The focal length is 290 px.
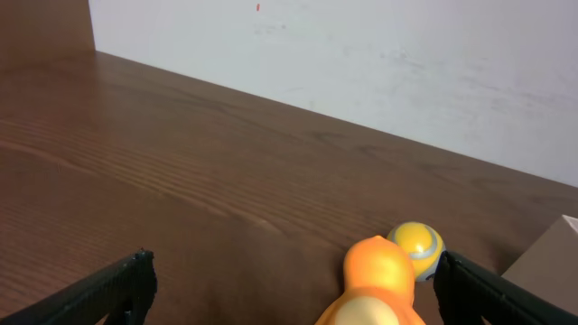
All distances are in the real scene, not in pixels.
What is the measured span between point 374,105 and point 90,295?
1.885 ft

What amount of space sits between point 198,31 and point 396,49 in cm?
38.3

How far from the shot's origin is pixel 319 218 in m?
0.357

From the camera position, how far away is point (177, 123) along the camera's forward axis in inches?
18.55

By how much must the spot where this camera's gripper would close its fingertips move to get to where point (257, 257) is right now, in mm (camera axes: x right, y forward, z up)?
(-32, 196, -60)

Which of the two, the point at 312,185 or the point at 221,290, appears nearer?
the point at 221,290

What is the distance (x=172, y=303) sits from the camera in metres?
0.237

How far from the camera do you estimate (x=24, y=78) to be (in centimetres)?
48.6

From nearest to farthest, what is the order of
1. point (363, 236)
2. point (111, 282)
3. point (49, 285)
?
point (111, 282) → point (49, 285) → point (363, 236)

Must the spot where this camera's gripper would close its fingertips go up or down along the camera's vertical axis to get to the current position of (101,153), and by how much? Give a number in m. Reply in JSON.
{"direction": "up", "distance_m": 0.047}

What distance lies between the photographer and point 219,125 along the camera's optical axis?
0.491m

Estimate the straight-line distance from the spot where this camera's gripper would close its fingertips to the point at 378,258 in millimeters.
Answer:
177

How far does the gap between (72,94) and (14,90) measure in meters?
0.075

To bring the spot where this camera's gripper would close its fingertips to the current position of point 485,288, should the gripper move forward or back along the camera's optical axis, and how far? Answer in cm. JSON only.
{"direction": "back", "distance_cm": 2.6}

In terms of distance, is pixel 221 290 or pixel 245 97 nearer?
pixel 221 290

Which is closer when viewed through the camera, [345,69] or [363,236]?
[363,236]

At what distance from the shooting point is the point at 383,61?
53.6 cm

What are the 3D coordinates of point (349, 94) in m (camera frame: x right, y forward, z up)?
(0.114, 0.581, 0.137)

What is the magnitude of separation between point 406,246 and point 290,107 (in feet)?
1.331

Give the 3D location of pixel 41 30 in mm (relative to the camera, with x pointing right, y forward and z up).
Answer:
(-455, 530, 243)

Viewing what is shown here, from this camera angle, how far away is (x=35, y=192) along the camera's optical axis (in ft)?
0.982

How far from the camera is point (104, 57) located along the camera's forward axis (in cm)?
63.3

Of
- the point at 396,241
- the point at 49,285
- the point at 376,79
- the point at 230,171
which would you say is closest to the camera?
the point at 49,285

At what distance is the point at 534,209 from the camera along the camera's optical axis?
479mm

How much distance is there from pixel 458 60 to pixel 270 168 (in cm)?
38.3

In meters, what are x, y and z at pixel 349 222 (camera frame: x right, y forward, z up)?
(0.071, 0.362, -0.073)

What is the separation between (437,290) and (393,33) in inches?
20.18
